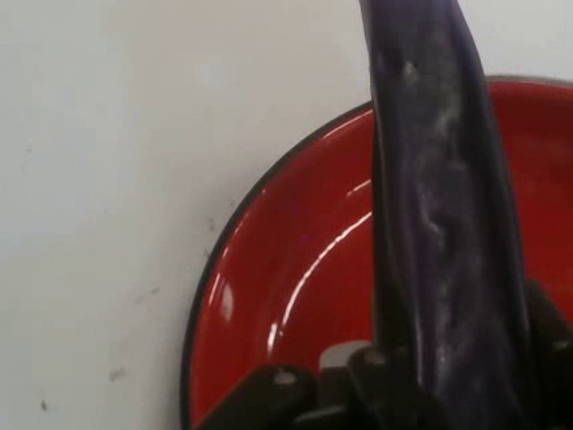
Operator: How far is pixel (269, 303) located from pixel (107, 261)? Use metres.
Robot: The segment joining pixel (269, 303) and pixel (107, 261) has a length of 0.075 metres.
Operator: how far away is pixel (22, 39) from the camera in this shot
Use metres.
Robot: The depth of pixel (22, 39) is 0.409 metres.
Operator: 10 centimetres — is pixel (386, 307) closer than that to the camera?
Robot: no
